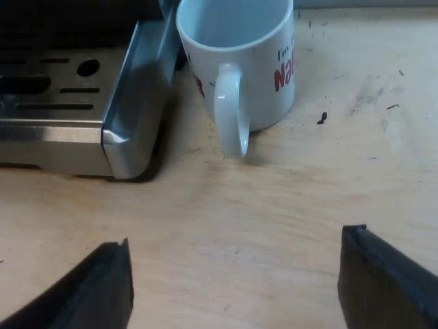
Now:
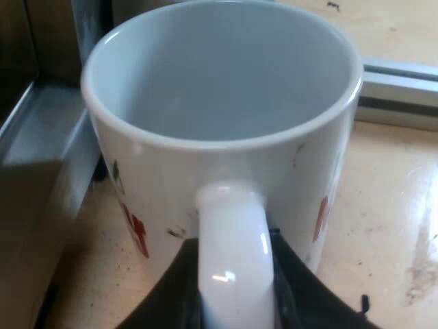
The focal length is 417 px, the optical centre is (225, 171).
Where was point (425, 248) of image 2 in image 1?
[369, 84]
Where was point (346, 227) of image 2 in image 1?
[321, 78]
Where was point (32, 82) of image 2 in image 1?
[138, 21]
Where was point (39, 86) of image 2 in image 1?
[142, 22]
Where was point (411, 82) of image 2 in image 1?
out of view
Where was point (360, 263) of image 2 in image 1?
[325, 96]
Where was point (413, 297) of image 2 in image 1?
[354, 111]
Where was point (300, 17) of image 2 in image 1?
out of view
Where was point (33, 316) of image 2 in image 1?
[157, 128]
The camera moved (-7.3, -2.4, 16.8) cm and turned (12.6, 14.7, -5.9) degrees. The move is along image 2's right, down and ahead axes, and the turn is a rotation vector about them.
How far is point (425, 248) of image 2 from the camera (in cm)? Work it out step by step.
Match in image 1: (369, 84)
Lens distortion: small
With the camera's turn undone = (369, 84) rotated by (-12.6, -14.7, 5.9) degrees = (258, 188)
Disparity in x = 258 - 425 = -167 px
Pixels from centre = 258 - 225 = 33 px
Depth = (focal length * move right - pixels from centre * move ahead) / disparity = (417 * (-7.3) - 33 * 16.8) / (-167) = (-3044.1 - 554.4) / (-167) = -3598.5 / (-167) = 21.5 cm
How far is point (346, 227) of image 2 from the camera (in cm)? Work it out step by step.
Match in image 1: (321, 78)
Lens distortion: small
With the camera's turn undone = (321, 78) rotated by (-12.6, -14.7, 5.9) degrees = (215, 177)
Disparity in x = 215 - 346 = -131 px
Pixels from centre = 215 - 225 = -10 px
Depth = (focal length * move right - pixels from centre * move ahead) / disparity = (417 * (-7.3) - (-10) * 16.8) / (-131) = (-3044.1 - (-168)) / (-131) = -2876.1 / (-131) = 22.0 cm
